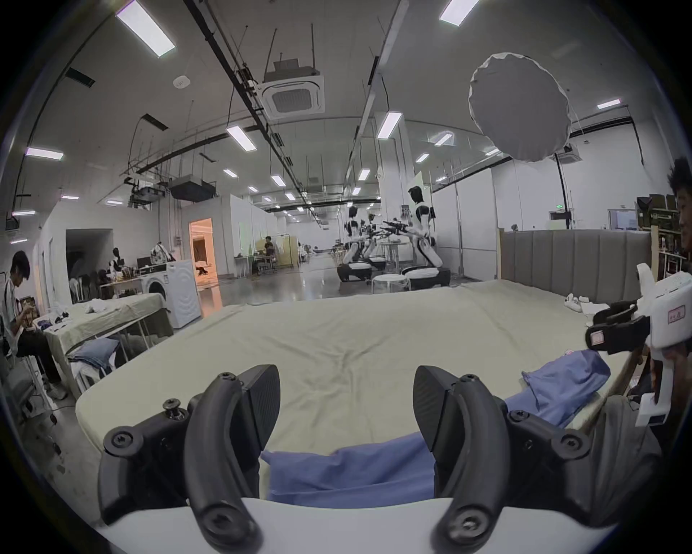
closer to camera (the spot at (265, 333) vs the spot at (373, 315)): The spot at (265, 333)
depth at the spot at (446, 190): 3.6 meters
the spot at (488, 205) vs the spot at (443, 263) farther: The spot at (443, 263)
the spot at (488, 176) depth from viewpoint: 2.3 meters
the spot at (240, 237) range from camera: 7.1 meters
